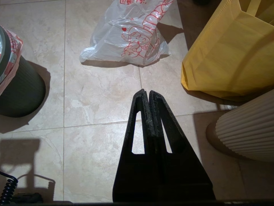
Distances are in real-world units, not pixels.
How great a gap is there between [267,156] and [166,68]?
45.0 centimetres

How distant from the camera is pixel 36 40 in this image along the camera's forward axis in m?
0.779

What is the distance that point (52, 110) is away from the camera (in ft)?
2.253

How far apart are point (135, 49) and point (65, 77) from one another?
0.304 m

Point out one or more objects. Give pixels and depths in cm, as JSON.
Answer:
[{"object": "full trash bag", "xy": [128, 34], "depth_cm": 59.3}]

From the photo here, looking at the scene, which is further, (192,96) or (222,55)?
(192,96)

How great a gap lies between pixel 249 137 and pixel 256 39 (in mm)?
226

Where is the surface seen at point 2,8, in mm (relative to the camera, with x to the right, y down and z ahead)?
(-634, -445, 844)

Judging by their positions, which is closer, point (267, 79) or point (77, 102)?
point (267, 79)

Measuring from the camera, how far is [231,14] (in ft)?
1.331

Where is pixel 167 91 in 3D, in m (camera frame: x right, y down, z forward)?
(0.116, -0.044, 0.708)

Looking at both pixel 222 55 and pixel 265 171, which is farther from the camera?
pixel 265 171

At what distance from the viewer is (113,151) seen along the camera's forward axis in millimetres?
642

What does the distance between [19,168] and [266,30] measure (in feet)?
2.661

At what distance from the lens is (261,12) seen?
0.523 meters

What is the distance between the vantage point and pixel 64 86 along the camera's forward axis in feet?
2.348

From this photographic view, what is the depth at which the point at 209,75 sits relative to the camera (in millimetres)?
570

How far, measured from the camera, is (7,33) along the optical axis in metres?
0.489
